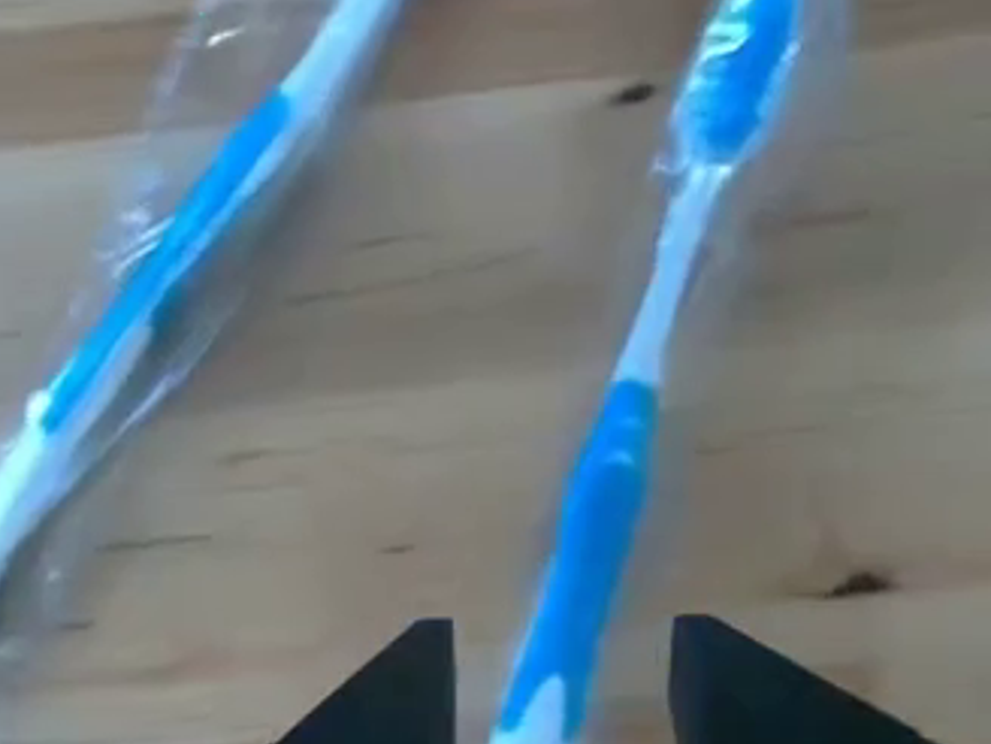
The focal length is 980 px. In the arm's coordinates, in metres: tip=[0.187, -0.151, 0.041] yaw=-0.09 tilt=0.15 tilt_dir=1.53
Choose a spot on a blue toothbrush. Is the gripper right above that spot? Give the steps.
Blue toothbrush: pixel (623, 485)
Spot straight below the gripper: (548, 521)
Error right in the picture ≈ 0.012 m
Error up in the picture ≈ 0.006 m
Picture right, in the arm's axes = (cos(yaw), sin(yaw)) = (cos(-0.09), sin(-0.09)) = (0.996, -0.090)
Picture up, in the arm's axes = (-sin(yaw), cos(yaw)) = (0.090, 0.996)
Move = error right * picture right + error up * picture up = 0.012 * (0.996, -0.090) + 0.006 * (0.090, 0.996) = (0.012, 0.005) m
Goal = tip + move = (0.187, -0.151) + (0.012, 0.005) = (0.199, -0.146) m
Distance to move = sqrt(0.012^2 + 0.005^2) = 0.013 m
Lined up (within 0.02 m)? 0.013 < 0.02, so yes
